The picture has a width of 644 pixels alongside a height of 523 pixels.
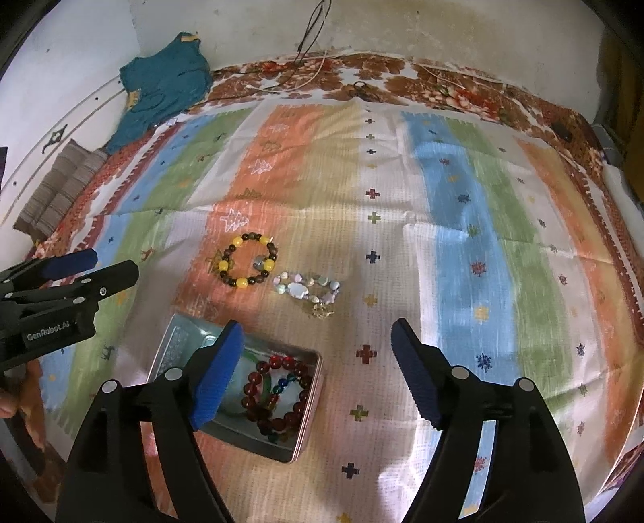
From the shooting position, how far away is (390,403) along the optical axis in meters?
0.187

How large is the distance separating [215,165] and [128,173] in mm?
304

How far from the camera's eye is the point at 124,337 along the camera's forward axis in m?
0.229

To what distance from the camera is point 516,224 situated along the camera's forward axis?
0.978 feet

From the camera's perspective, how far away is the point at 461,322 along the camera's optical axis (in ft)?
0.768

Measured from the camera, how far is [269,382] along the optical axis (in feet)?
0.691

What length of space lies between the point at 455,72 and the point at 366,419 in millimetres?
957

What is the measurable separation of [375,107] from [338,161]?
0.264m

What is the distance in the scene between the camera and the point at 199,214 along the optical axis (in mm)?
327

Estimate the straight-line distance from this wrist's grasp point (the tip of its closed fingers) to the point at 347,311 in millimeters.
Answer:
125

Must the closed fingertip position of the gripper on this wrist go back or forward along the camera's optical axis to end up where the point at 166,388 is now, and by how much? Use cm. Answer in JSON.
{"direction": "back", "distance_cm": 6.5}

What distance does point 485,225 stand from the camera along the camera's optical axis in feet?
0.950

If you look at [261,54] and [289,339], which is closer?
[289,339]

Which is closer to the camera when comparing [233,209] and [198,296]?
[198,296]

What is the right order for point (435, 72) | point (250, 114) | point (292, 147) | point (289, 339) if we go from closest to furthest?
point (289, 339) → point (292, 147) → point (250, 114) → point (435, 72)

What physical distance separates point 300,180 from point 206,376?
0.335 meters

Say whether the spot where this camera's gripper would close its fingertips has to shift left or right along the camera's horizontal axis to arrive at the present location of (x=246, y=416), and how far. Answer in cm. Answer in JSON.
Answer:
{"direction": "left", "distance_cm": 7.3}

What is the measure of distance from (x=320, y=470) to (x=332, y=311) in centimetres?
16.1

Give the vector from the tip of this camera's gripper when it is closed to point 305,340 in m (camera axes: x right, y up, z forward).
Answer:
(-0.017, -0.042, 0.112)

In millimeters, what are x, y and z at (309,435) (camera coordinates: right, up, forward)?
(-11, -153, 180)

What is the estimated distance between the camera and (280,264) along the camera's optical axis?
11.47 inches

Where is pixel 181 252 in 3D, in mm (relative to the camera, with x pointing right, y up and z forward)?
(-193, 14, 303)

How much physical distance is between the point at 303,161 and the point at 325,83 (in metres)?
0.418

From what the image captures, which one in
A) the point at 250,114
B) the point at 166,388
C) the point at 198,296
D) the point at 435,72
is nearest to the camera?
the point at 166,388

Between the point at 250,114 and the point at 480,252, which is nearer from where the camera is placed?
the point at 480,252

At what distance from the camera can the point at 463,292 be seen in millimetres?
250

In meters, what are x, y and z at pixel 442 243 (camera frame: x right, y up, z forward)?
(0.153, 0.024, 0.285)
